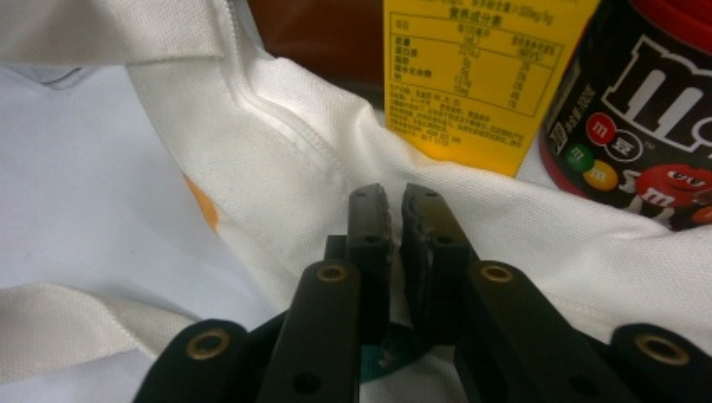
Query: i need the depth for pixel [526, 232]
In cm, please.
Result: 10.0
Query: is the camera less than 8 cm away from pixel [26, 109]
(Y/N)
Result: N
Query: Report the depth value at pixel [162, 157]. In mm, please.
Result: 147
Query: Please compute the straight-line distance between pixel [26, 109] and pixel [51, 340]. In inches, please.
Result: 5.3
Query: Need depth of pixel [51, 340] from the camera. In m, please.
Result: 0.093
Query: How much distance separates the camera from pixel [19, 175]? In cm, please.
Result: 14.8
